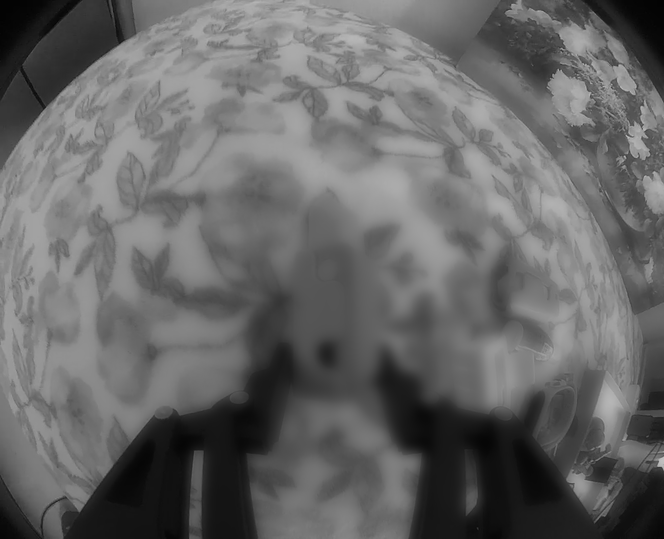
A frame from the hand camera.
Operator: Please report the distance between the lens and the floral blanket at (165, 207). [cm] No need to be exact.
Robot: 13
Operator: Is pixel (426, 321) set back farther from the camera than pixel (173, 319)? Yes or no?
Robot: Yes
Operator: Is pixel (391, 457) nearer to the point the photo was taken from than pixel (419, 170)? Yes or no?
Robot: Yes
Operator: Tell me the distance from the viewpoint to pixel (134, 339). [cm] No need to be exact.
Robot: 11
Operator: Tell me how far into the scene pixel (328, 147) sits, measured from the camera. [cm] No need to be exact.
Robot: 15
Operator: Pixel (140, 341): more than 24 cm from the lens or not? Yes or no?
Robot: No
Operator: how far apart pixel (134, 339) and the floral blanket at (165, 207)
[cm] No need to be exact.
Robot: 8
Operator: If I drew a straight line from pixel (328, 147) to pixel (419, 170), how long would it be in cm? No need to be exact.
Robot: 7
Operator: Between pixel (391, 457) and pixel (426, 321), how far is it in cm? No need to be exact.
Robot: 8
